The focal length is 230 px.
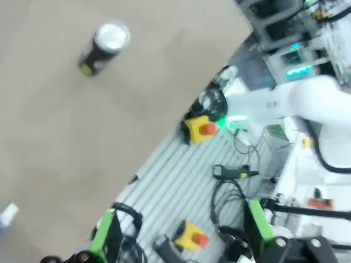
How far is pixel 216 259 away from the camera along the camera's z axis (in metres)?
0.794

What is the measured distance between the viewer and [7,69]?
0.349 metres

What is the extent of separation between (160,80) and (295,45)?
2405 millimetres

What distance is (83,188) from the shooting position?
419mm

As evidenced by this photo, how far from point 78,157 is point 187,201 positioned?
428 mm

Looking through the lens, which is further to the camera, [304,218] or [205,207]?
[304,218]

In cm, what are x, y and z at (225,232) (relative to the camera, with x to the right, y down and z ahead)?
(19.3, 38.6, 81.2)

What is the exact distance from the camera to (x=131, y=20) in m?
0.517

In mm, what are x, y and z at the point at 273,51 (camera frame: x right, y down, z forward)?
(1188, -988, 2523)

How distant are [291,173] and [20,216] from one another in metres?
1.013

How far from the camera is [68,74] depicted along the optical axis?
1.383 feet

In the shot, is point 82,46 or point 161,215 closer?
point 82,46

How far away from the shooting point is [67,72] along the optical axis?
42.0 cm

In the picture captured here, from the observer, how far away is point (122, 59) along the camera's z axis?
495 millimetres

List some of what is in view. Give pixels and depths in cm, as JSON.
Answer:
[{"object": "can", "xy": [103, 47], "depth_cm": 33.7}]

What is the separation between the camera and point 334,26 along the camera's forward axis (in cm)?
197.6

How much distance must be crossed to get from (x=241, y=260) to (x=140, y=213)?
0.407 meters

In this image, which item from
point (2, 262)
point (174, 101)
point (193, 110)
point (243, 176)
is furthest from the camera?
point (243, 176)
